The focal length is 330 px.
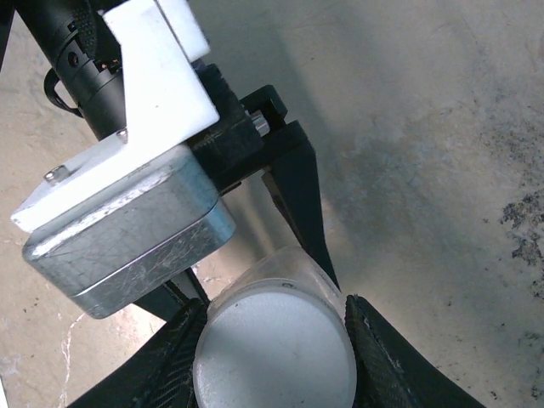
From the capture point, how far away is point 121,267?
7.3 cm

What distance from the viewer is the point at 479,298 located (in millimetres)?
228

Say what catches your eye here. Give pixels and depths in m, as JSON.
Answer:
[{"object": "beige tabletop", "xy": [442, 170], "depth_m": 0.245}]

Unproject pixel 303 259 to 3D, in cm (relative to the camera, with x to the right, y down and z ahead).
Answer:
(1.3, 2.4, 14.2)

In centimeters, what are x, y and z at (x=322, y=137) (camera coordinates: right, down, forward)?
(3.9, -5.0, 25.6)

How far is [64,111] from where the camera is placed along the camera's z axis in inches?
10.80

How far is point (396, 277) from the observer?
0.234 metres

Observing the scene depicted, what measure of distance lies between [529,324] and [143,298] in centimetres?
24.6

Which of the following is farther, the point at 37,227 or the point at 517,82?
the point at 517,82

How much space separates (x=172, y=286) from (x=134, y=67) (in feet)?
0.323

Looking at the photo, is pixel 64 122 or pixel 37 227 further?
pixel 64 122

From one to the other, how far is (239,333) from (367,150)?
20.5cm

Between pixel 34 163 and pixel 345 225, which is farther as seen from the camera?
pixel 34 163

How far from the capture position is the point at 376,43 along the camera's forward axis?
0.877ft

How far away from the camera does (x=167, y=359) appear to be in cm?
6.2

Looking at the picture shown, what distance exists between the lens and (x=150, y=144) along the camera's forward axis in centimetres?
7.3

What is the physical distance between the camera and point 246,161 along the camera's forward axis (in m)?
0.134

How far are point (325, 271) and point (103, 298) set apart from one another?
104 millimetres
